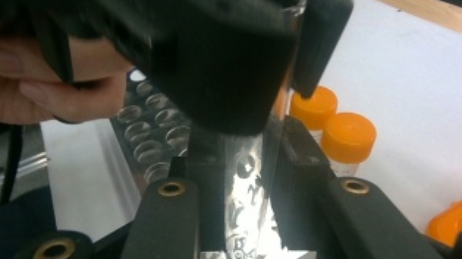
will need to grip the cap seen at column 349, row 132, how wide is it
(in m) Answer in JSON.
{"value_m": 0.019}

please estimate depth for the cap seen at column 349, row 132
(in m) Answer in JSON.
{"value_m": 0.129}

